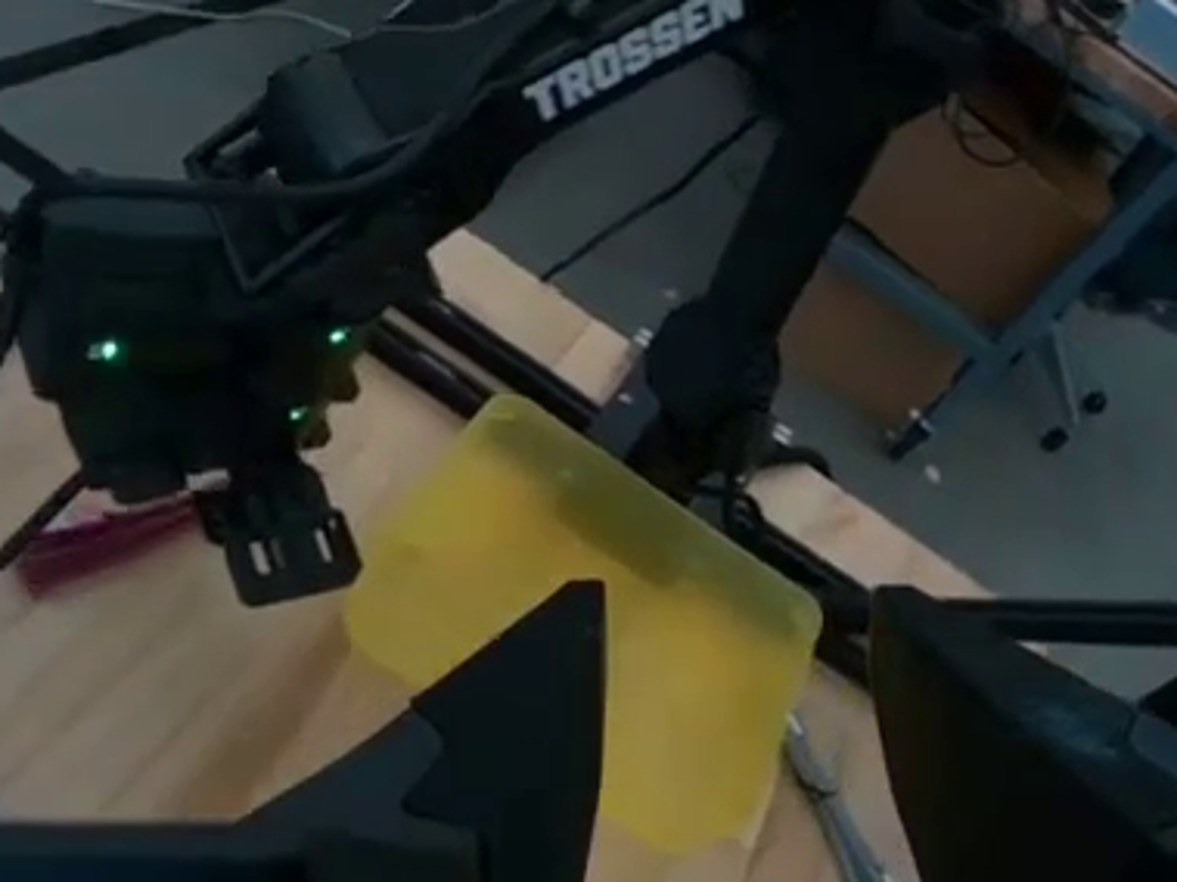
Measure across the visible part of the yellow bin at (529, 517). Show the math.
Physical span ≈ 27.5 cm
Opposite edges: (404, 498), (779, 753)
Span in the image = √((779 - 404)² + (753 - 498)²) = 453 px
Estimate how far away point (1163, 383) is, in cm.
363.4
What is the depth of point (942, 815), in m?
0.086
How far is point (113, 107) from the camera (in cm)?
203.9
